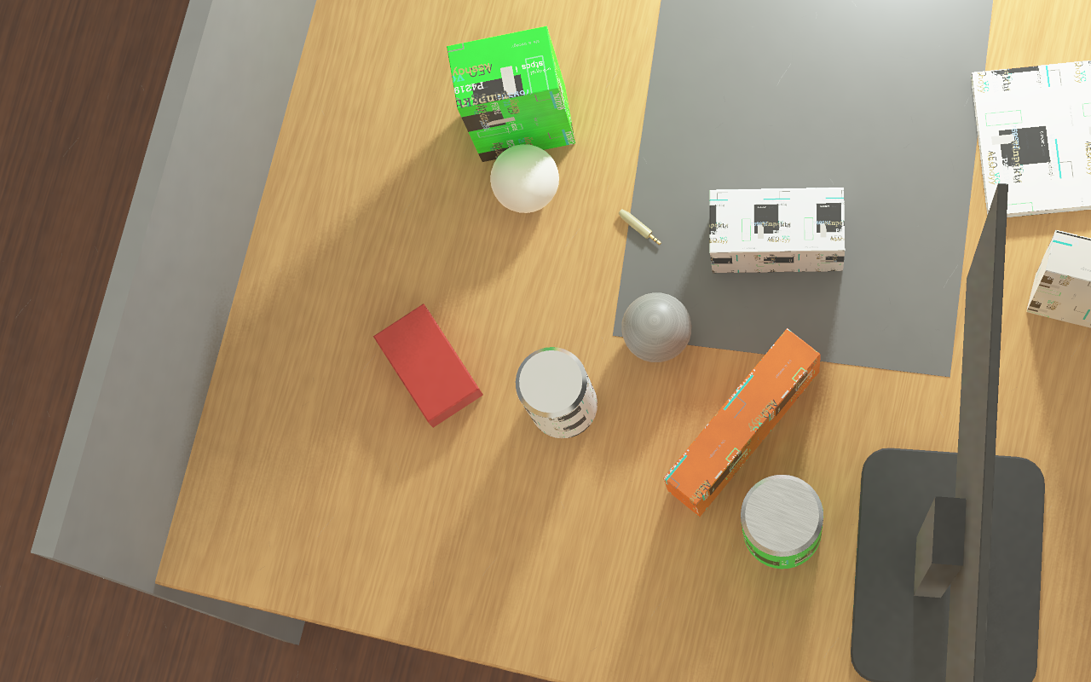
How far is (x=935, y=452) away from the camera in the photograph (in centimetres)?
210.1

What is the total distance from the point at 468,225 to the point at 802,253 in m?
0.339

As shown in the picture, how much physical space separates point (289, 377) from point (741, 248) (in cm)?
46.3

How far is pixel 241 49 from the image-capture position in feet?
6.788

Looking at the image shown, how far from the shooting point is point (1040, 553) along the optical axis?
2.071 m

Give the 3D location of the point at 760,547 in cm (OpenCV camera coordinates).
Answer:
(19.3, 18.5, 200.2)

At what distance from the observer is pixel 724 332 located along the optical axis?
2.155 meters

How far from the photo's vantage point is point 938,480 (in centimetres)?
209.5

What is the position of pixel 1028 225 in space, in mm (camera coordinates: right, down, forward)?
(464, -111, 2146)

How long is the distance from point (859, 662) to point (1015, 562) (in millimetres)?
172

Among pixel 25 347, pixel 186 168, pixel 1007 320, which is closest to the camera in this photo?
pixel 186 168

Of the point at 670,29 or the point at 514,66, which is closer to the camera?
the point at 514,66

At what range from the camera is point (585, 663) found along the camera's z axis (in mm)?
2104

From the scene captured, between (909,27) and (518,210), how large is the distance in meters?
0.426

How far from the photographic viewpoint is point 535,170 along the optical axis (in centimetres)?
214.4

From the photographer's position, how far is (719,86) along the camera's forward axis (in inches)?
86.90

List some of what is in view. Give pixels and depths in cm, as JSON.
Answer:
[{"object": "block", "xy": [428, 366], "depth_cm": 214.6}]

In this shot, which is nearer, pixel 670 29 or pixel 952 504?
pixel 952 504
